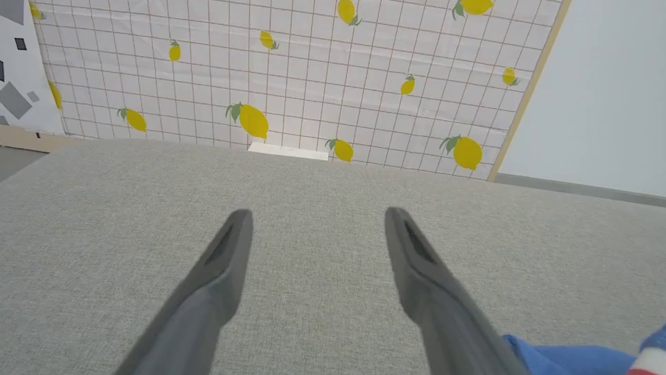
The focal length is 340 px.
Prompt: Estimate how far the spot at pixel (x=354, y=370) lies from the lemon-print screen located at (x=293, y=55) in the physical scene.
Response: 77.2 cm

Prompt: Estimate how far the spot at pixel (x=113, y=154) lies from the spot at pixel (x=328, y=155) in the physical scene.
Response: 62.9 cm

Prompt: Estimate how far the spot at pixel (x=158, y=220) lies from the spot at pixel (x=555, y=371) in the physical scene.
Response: 29.4 cm

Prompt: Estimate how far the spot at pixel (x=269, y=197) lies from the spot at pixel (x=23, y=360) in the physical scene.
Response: 21.4 cm

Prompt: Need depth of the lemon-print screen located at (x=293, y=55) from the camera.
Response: 82.4 cm

